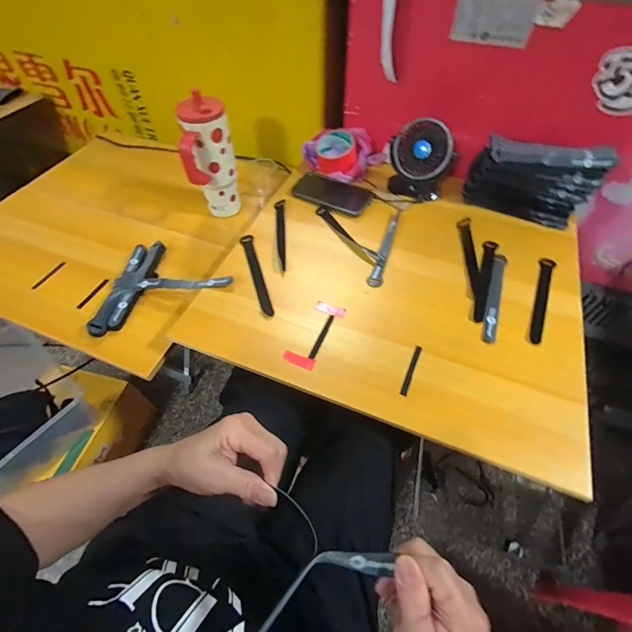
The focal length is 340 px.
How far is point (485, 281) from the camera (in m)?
0.583
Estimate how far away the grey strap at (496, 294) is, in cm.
56.3
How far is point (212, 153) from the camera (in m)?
0.618
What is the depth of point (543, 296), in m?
0.558
